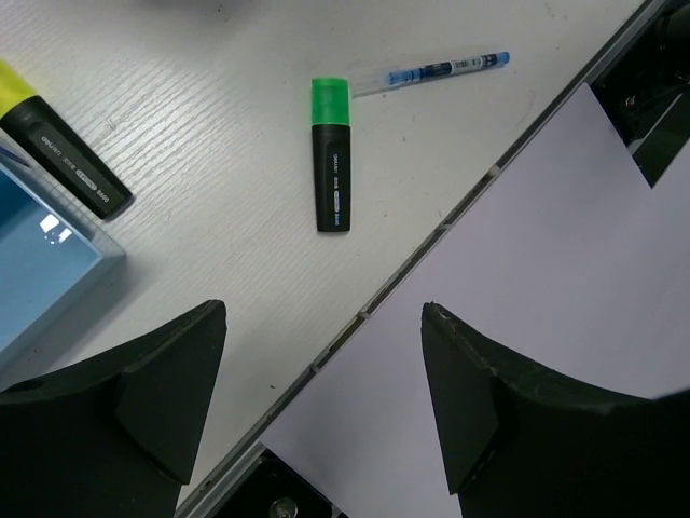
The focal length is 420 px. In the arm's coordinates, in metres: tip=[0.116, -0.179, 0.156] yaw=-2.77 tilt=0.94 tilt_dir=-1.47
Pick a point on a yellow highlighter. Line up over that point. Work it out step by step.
Yellow highlighter: at (29, 121)
Going straight down, the gripper lands at: (257, 289)
Offset right in the image ≈ -0.129 m
Offset up in the image ≈ 0.096 m
Image right, in the arm's axes = (cos(yaw), sin(yaw)) = (cos(-2.77), sin(-2.77)) = (-0.932, -0.363)
Image up, in the arm's axes = (-sin(yaw), cos(yaw)) = (0.363, -0.932)
Move = offset right * image right + offset up * image up = -0.129 * (-0.932, -0.363) + 0.096 * (0.363, -0.932) = (0.155, -0.043) m
Target = tip + move = (0.116, -0.179) + (0.155, -0.043) = (0.271, -0.222) m
Distance to move = sqrt(0.155^2 + (-0.043)^2) = 0.161 m
Lined up to begin with (within 0.02 m)? 0.161 >= 0.02, so no
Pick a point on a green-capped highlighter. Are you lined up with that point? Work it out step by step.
Green-capped highlighter: at (329, 92)
Going straight down, the gripper lands at: (257, 289)
Offset right in the image ≈ 0.045 m
Offset up in the image ≈ 0.134 m
Image right, in the arm's axes = (cos(yaw), sin(yaw)) = (cos(-2.77), sin(-2.77)) = (-0.932, -0.363)
Image up, in the arm's axes = (-sin(yaw), cos(yaw)) = (0.363, -0.932)
Move = offset right * image right + offset up * image up = 0.045 * (-0.932, -0.363) + 0.134 * (0.363, -0.932) = (0.007, -0.141) m
Target = tip + move = (0.116, -0.179) + (0.007, -0.141) = (0.123, -0.320) m
Distance to move = sqrt(0.007^2 + (-0.141)^2) = 0.141 m
Lined up (within 0.02 m)? 0.141 >= 0.02, so no
